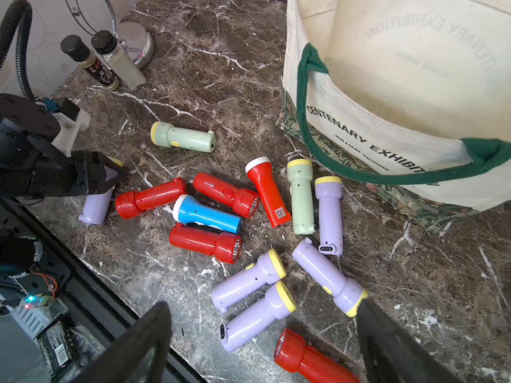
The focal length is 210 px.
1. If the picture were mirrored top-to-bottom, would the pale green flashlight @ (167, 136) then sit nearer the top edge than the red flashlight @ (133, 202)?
No
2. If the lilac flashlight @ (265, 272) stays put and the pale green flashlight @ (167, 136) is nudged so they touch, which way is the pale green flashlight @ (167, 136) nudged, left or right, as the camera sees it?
Right
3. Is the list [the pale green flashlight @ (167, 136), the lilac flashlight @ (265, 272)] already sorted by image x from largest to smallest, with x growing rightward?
No
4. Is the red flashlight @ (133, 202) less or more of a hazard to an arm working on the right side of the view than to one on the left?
Less
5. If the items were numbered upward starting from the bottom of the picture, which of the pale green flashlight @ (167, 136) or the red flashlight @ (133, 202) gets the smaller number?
The red flashlight
